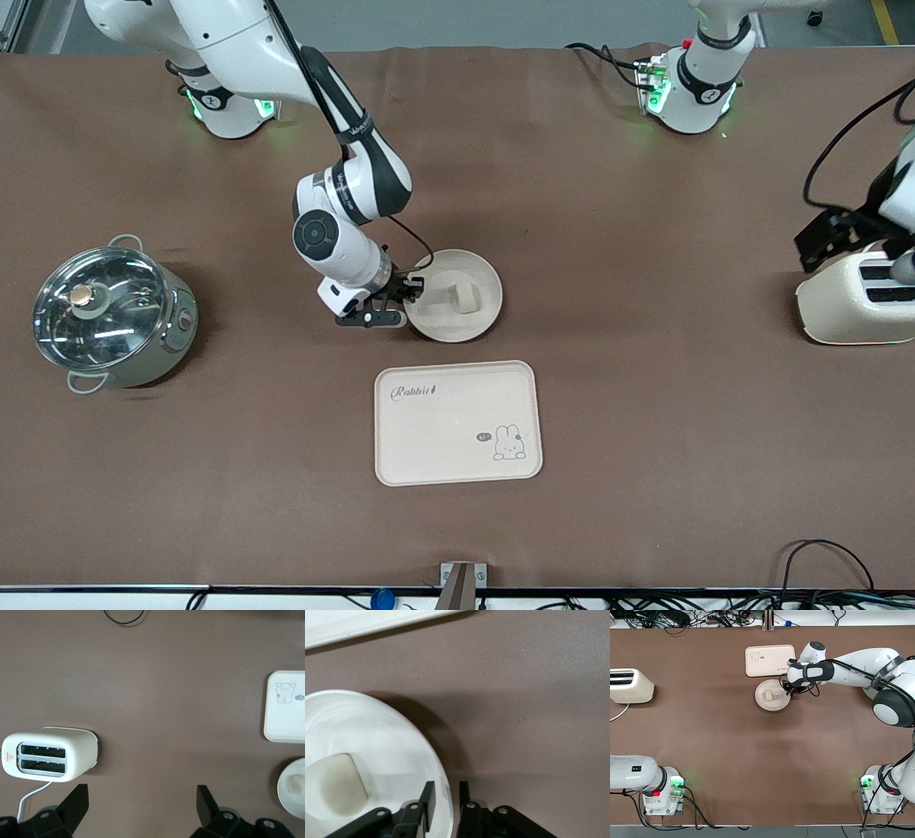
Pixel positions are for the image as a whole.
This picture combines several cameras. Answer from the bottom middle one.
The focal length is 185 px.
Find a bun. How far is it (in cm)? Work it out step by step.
Location: (333, 786)
Opposite edges: (321, 760), (341, 817)
Span in pixels = √((341 - 321)² + (817 - 760)²) = 60 px
Actual span ≈ 5.7 cm
Distance = focal length · actual span / span in pixels = 185 · 5.7 / 60 = 17.6 cm
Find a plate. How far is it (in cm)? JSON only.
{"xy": [376, 728], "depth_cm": 17.9}
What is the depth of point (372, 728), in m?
0.18
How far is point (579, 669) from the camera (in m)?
0.13
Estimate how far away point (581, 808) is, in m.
0.15
